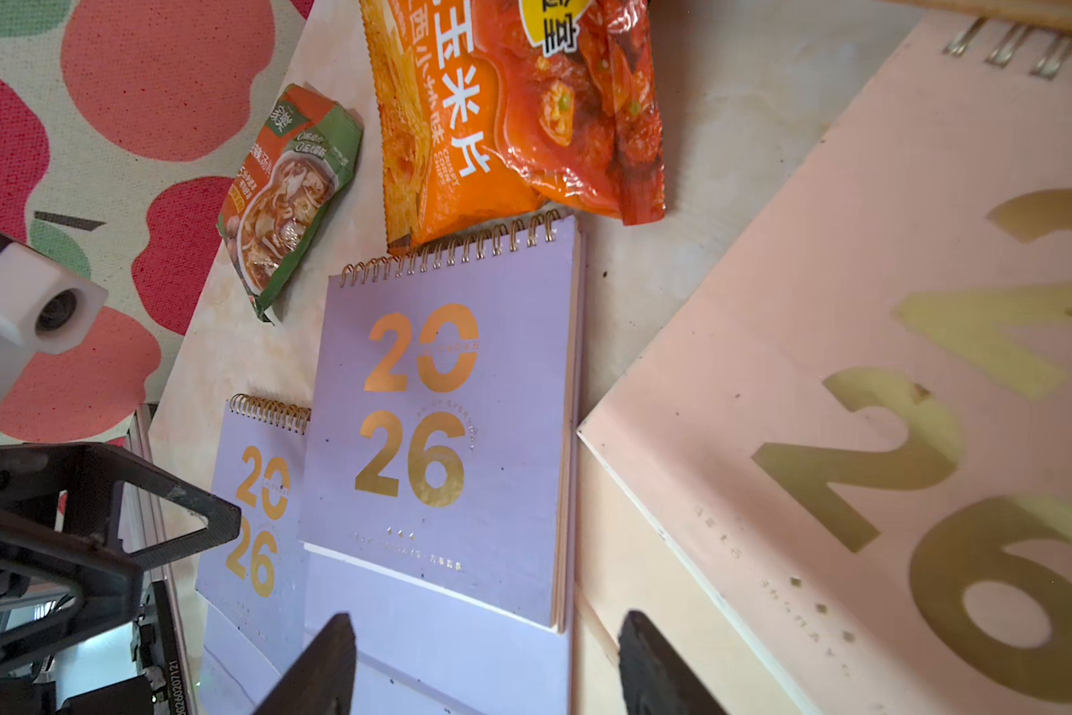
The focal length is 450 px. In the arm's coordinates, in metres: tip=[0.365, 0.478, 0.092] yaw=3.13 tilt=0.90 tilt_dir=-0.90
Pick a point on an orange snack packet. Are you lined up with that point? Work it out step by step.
Orange snack packet: at (516, 95)
Going straight down, the gripper lands at: (618, 581)
Offset right in the picture ≈ -0.010 m
Offset up in the picture ≈ 0.151 m
Picture right, in the arm's axes = (cos(yaw), sin(yaw)) = (cos(3.13), sin(3.13)) = (-1.000, 0.012)
Picture up, in the arm's axes = (-sin(yaw), cos(yaw)) = (-0.012, -1.000)
Move = offset right * picture right + offset up * picture up = -0.010 * (-1.000, 0.012) + 0.151 * (-0.012, -1.000) = (0.008, -0.151) m
New position = tip + move = (0.365, 0.478) + (0.008, -0.151) = (0.373, 0.327) m
Distance to move = sqrt(0.008^2 + (-0.151)^2) = 0.151 m
Lined up (within 0.02 m)? 0.151 >= 0.02, so no
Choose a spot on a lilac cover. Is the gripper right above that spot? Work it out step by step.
Lilac cover: at (494, 533)
Going straight down, the gripper lands at: (618, 581)
Offset right in the picture ≈ -0.042 m
Offset up in the picture ≈ 0.013 m
Picture right, in the arm's axes = (cos(yaw), sin(yaw)) = (cos(3.13), sin(3.13)) = (-1.000, 0.012)
Picture up, in the arm's axes = (-sin(yaw), cos(yaw)) = (-0.012, -1.000)
Move = offset right * picture right + offset up * picture up = -0.042 * (-1.000, 0.012) + 0.013 * (-0.012, -1.000) = (0.042, -0.014) m
New position = tip + move = (0.365, 0.478) + (0.042, -0.014) = (0.407, 0.464) m
Distance to move = sqrt(0.042^2 + (-0.014)^2) = 0.044 m
Lined up (within 0.02 m)? 0.044 >= 0.02, so no
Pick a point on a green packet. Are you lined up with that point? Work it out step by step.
Green packet: at (300, 164)
Going straight down, the gripper lands at: (618, 581)
Offset right in the picture ≈ -0.203 m
Offset up in the picture ≈ 0.225 m
Picture right, in the arm's axes = (cos(yaw), sin(yaw)) = (cos(3.13), sin(3.13)) = (-1.000, 0.012)
Picture up, in the arm's axes = (-sin(yaw), cos(yaw)) = (-0.012, -1.000)
Move = offset right * picture right + offset up * picture up = -0.203 * (-1.000, 0.012) + 0.225 * (-0.012, -1.000) = (0.200, -0.227) m
New position = tip + move = (0.365, 0.478) + (0.200, -0.227) = (0.565, 0.251) m
Distance to move = sqrt(0.200^2 + (-0.227)^2) = 0.303 m
Lined up (within 0.02 m)? 0.303 >= 0.02, so no
